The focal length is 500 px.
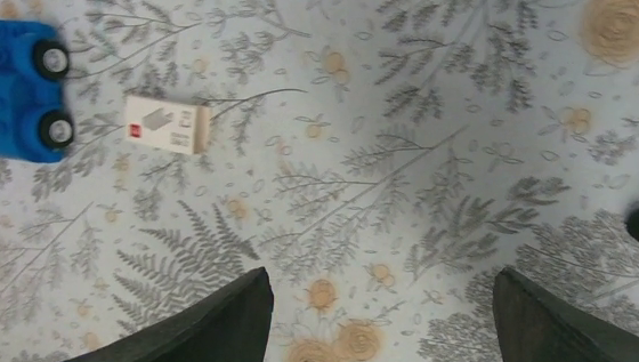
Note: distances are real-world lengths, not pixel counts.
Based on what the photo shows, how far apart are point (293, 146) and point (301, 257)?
0.073 metres

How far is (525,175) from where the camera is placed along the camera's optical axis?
0.265m

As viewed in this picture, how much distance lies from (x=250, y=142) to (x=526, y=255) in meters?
0.186

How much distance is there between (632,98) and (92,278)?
0.393m

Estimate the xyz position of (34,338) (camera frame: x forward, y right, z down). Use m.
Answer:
(0.439, -0.239, 0.134)

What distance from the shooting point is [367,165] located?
0.301 metres

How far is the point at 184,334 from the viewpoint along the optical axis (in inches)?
3.70

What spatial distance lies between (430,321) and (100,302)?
0.261 meters

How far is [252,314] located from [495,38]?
0.208 metres

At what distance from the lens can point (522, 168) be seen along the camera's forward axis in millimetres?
266

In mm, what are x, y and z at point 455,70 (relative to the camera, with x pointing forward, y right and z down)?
(274, 77, -62)

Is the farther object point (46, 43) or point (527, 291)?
point (46, 43)

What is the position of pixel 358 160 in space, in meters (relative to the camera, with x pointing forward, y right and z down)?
(0.303, 0.025, -0.012)

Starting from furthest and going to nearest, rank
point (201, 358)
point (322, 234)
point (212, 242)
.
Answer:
1. point (212, 242)
2. point (322, 234)
3. point (201, 358)

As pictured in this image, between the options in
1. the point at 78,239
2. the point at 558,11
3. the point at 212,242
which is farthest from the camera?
the point at 78,239

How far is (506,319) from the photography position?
128 millimetres

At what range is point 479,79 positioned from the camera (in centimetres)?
26.9

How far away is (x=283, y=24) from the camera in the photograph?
31.1cm

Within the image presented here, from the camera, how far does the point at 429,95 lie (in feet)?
0.923

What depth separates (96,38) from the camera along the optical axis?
14.50 inches

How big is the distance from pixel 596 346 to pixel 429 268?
0.719ft

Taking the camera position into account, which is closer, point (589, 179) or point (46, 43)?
point (589, 179)

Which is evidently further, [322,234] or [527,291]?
[322,234]
